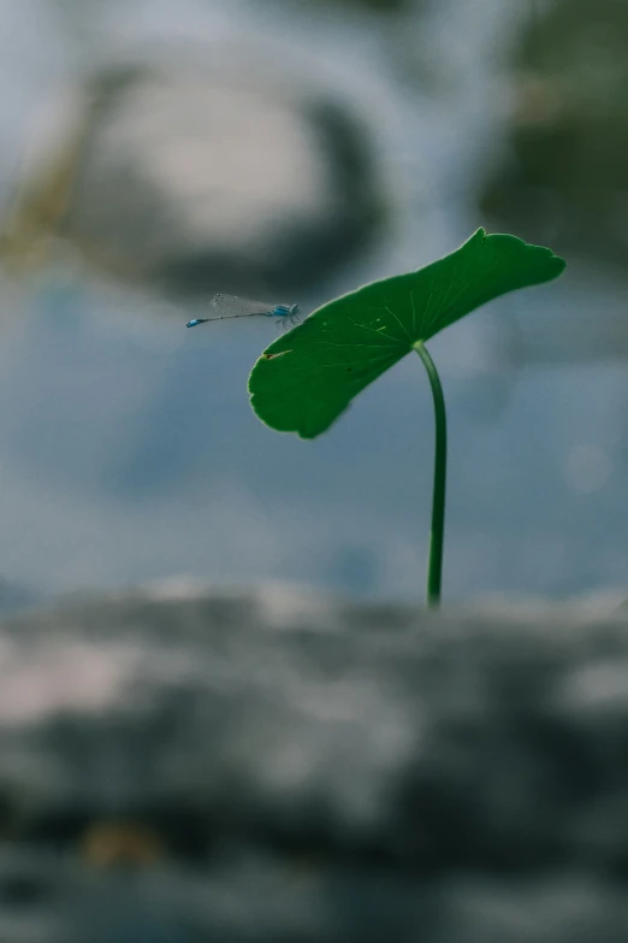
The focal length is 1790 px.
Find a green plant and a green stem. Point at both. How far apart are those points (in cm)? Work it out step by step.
Green plant: pixel (383, 341), depth ≈ 44.2 cm
Green stem: pixel (438, 481), depth ≈ 43.8 cm
Difference across the image ≈ 3.7 cm
Depth difference = 44.2 - 43.8 = 0.4 cm
Straight-line distance = sqrt(difference across the image^2 + depth difference^2) = sqrt(3.7^2 + 0.4^2) = 3.7 cm
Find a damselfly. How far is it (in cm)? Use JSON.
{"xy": [247, 311], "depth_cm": 48.8}
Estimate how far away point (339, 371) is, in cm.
45.1
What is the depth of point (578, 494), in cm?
73.0
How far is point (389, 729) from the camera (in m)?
0.387
